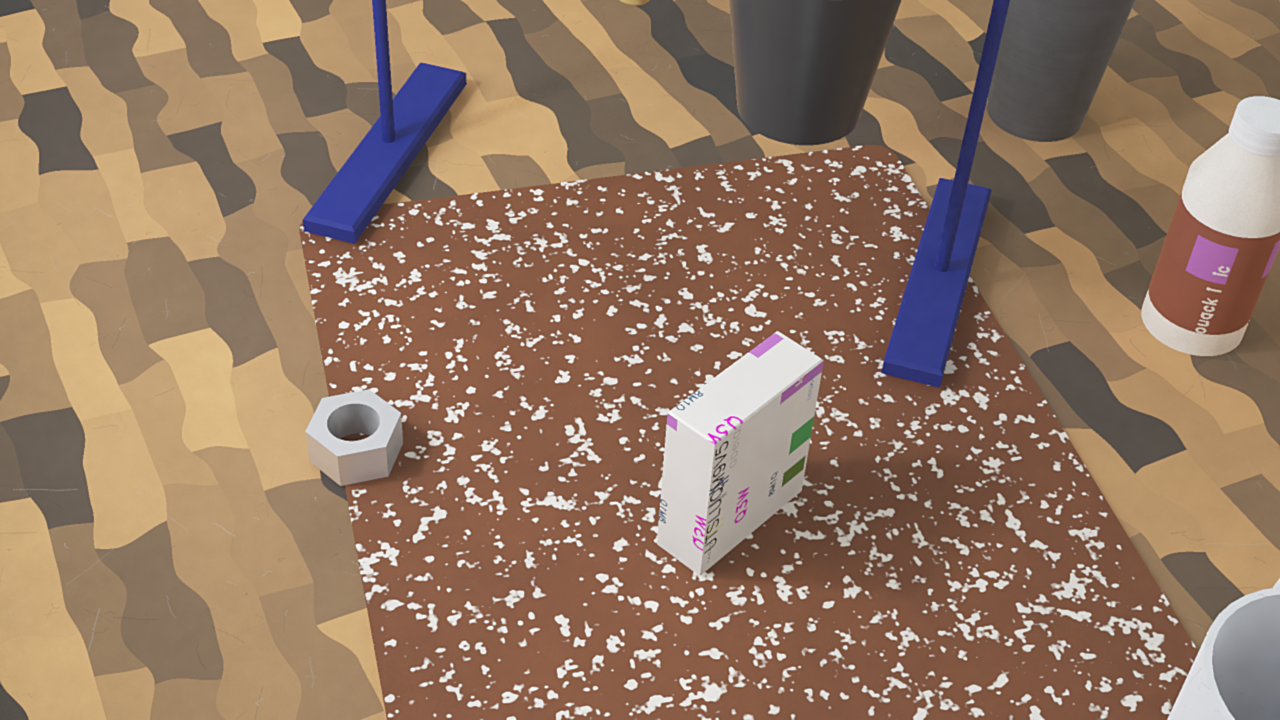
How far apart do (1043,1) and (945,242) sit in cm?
16.1

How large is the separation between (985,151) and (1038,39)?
0.247ft

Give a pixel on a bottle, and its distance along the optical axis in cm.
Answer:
[1220, 238], 81.1 cm

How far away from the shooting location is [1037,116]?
3.207 ft

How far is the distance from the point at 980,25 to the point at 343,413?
529mm

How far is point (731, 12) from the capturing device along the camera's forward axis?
0.750m

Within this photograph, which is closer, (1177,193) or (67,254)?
(67,254)

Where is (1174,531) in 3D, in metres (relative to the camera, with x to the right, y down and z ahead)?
(0.248, 0.080, 0.773)

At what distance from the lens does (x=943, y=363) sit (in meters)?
0.829

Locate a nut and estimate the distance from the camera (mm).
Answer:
[350,421], 785 mm

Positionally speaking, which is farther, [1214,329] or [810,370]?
[1214,329]

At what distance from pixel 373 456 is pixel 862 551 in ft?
0.744

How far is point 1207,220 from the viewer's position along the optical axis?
81.0 cm

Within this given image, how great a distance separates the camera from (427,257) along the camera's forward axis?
88.7cm

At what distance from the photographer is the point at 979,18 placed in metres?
1.088

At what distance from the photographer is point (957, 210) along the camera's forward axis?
851 mm

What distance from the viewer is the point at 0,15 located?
3.405ft

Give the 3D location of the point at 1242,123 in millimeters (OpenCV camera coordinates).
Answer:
(284, -112, 785)

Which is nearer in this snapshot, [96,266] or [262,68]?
[96,266]
